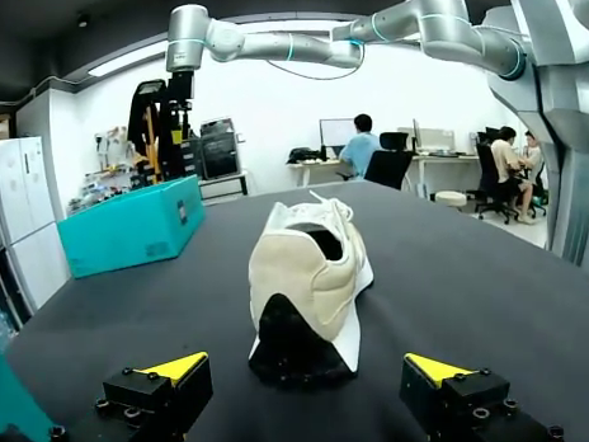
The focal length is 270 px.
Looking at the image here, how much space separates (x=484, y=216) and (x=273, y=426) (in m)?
3.708

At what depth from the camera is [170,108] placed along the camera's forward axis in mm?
574

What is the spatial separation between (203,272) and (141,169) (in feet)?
9.220

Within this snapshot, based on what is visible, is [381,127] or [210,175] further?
[381,127]

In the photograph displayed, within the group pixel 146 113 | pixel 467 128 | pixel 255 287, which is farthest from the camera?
pixel 467 128

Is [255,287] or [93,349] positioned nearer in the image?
[255,287]

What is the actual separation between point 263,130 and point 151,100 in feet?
4.542

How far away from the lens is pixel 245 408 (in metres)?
0.164

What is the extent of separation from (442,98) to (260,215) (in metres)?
3.830

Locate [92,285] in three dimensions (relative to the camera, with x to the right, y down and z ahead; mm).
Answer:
(-420, 114, 426)

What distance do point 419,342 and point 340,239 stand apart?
12.0cm

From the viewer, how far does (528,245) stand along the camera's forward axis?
0.348m

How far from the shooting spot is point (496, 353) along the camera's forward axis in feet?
0.539

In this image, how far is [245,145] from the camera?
3116mm

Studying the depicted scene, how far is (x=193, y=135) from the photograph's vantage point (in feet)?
8.861

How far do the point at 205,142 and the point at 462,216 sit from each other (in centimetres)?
265.7

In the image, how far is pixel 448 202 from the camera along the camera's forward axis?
2231 millimetres

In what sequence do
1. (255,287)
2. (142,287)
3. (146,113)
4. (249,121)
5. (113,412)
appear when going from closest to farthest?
(113,412) < (255,287) < (142,287) < (146,113) < (249,121)

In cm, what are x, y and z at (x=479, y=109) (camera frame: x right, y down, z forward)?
(293.2, -193.7, 335.0)

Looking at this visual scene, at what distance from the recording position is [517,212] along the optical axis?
105.65 inches

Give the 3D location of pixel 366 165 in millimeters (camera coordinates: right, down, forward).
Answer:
(653, -522, 2392)

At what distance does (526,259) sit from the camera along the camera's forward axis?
306 mm

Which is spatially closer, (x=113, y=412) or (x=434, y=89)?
(x=113, y=412)
